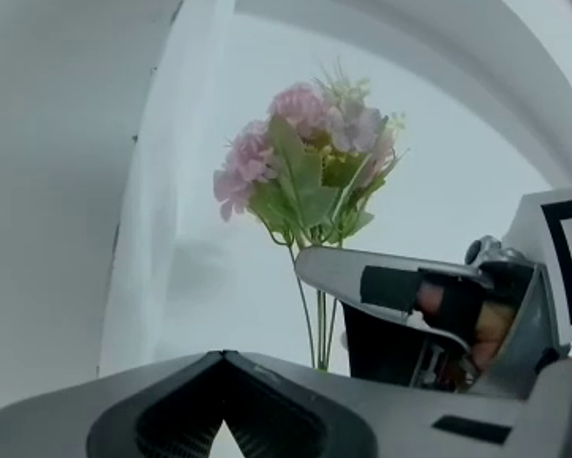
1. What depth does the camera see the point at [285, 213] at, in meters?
0.142 m
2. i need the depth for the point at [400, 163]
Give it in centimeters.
36.6 cm
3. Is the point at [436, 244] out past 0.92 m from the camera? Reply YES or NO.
NO
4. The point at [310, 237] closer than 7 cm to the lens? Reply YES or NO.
NO
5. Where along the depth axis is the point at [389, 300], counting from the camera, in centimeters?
11.9 cm
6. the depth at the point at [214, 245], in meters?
0.288 m
